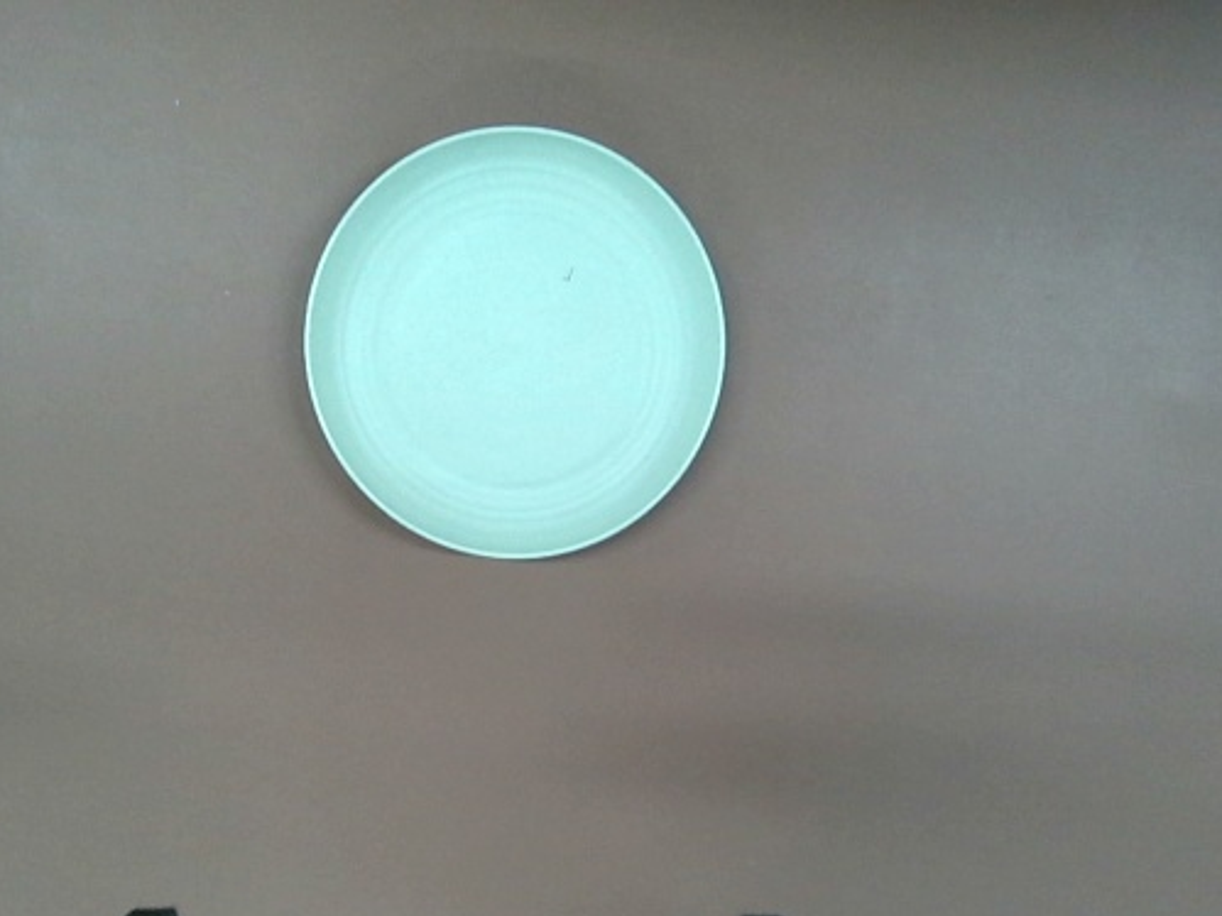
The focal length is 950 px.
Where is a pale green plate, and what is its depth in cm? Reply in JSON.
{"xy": [515, 319], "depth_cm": 52.3}
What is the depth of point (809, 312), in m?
0.533
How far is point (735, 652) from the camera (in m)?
0.575
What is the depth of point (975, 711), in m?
0.591
